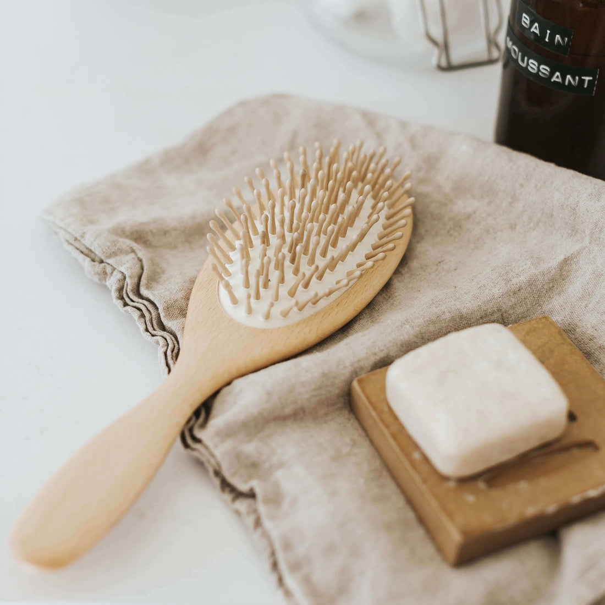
> In this picture, how far from the camera is the wooden hair brush at (238,325)?
436 millimeters
> camera to the oval brush head at (307,234) distance pls
443 millimeters
> Estimate depth: the brush handle at (107,475).
390 millimeters
> Do you think the white soap bar at (475,400) or point (390,35) is closer to the camera?
the white soap bar at (475,400)
> Point (560,409) — depth?
377 millimeters
> What's the depth to point (97,249)?
481 millimeters
